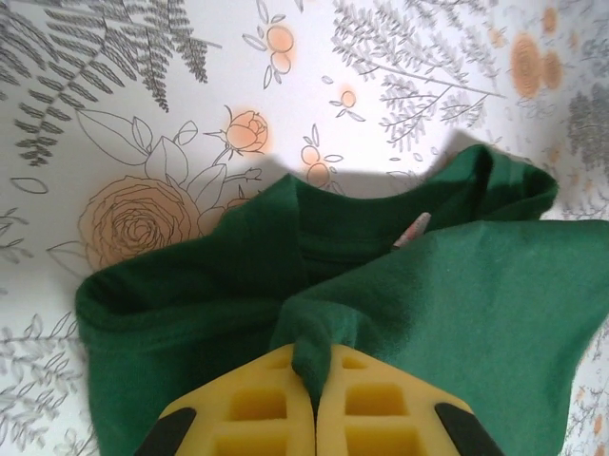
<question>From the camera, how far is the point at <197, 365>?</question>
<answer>0.133 meters.</answer>
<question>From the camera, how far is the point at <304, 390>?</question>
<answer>0.068 meters.</answer>
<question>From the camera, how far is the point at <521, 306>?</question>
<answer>0.218 meters.</answer>
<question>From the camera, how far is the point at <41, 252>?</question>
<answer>0.116 meters.</answer>
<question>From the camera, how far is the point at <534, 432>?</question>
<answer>0.268 meters.</answer>
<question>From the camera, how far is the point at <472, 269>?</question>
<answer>0.185 meters.</answer>
